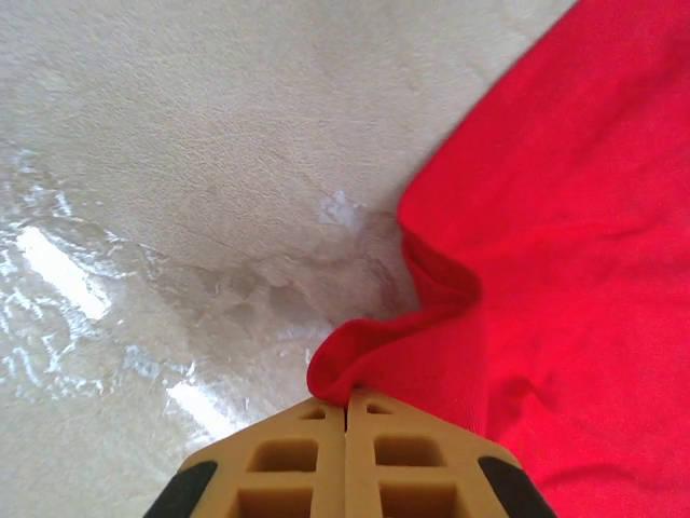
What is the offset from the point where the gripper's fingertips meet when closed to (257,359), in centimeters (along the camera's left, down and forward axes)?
(2.4, -0.5, 2.3)

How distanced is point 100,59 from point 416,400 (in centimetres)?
11.1

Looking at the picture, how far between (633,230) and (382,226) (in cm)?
9.2

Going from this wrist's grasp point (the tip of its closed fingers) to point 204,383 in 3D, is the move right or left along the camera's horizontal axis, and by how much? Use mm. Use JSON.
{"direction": "left", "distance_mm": 38}

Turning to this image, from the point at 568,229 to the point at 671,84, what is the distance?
5.7 cm

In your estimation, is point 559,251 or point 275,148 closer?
point 275,148

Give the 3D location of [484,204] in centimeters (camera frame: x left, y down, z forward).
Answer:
(-4.3, -1.5, 12.5)

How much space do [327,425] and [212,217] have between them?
0.06 metres

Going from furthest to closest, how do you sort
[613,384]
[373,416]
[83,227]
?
[613,384] > [83,227] > [373,416]

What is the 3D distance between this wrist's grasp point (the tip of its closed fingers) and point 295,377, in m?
0.03

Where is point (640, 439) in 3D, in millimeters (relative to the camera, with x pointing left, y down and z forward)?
(-116, 71, 160)

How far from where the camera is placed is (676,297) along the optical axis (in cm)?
15.2

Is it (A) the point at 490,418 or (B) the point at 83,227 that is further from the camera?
(A) the point at 490,418

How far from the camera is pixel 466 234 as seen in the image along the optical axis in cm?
12.5

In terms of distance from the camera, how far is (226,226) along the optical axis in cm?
10.7

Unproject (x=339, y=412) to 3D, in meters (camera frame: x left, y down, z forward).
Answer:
(0.000, 0.030, 0.080)

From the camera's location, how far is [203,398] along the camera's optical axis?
0.378 ft

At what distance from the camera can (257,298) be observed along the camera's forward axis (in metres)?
0.11

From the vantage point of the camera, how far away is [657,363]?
156mm

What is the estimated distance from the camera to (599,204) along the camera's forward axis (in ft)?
0.45

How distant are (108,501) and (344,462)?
0.09m

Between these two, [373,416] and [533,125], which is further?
[533,125]

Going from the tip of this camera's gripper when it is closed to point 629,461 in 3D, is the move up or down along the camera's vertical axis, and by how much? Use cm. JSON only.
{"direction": "down", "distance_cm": 4.5}

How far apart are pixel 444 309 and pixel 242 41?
8.9cm

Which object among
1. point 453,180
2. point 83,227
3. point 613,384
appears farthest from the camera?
point 613,384

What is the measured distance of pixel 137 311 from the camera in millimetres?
106

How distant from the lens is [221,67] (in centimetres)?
9.9
